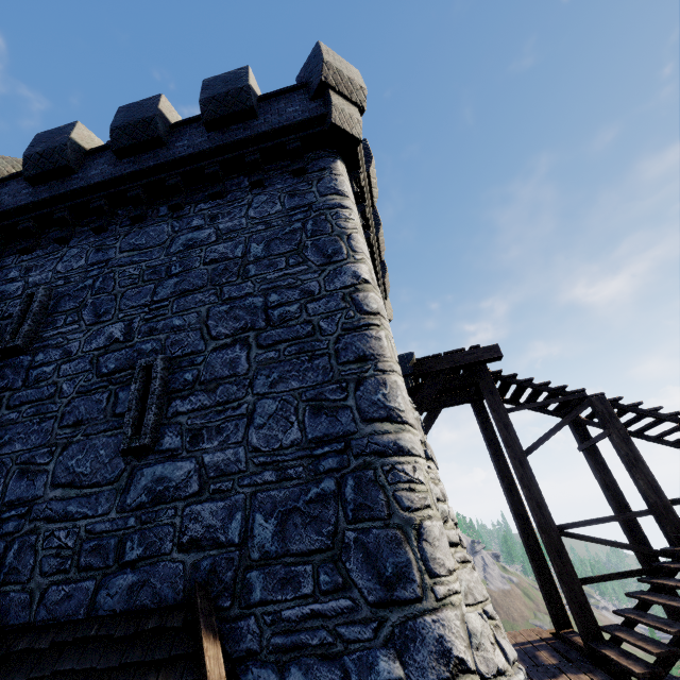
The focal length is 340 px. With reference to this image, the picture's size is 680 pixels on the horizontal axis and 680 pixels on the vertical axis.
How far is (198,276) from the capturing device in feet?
22.0

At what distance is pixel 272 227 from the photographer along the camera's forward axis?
23.0 feet

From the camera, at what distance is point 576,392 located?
8.45m

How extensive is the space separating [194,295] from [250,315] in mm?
1358

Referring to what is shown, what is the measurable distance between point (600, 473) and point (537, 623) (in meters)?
103

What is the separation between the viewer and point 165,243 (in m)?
7.47

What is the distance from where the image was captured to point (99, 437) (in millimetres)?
5289

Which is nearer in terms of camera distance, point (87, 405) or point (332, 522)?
point (332, 522)

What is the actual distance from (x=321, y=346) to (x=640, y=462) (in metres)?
7.58

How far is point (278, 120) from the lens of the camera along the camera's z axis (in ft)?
27.0

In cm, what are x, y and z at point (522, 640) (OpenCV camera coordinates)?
(417, 686, 777)

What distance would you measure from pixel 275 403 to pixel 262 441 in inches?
22.1

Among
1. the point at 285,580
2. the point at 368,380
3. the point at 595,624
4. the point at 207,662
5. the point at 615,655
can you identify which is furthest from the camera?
the point at 595,624

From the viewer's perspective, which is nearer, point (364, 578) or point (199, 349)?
point (364, 578)

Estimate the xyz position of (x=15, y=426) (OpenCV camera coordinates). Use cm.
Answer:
(-547, 146, 573)

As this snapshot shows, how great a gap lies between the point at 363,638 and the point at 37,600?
4.11 m

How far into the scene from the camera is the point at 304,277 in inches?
241

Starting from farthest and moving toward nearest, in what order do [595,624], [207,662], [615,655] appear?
[595,624], [615,655], [207,662]

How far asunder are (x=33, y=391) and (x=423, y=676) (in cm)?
723

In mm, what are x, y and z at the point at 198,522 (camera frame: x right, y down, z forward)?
(-1812, 2328, 4344)

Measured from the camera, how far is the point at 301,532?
4.04 meters

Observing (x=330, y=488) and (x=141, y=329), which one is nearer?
(x=330, y=488)

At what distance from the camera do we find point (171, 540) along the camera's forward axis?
4.30m
